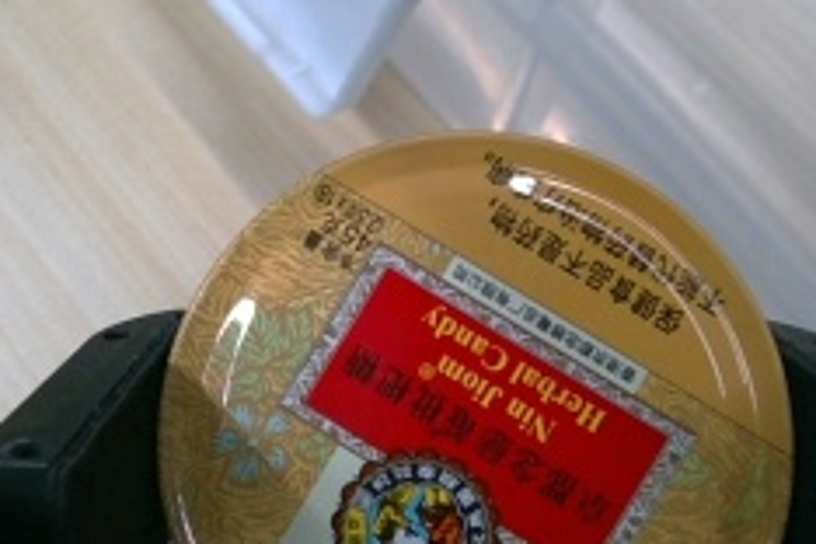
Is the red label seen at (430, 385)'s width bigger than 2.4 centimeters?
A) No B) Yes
A) No
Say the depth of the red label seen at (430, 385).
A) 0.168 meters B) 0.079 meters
B) 0.079 meters
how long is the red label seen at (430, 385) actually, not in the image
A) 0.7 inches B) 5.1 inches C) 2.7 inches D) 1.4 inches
D) 1.4 inches
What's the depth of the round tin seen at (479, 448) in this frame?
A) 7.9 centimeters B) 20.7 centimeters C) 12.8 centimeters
A) 7.9 centimeters
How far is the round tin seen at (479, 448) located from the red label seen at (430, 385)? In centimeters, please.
0.8 centimeters
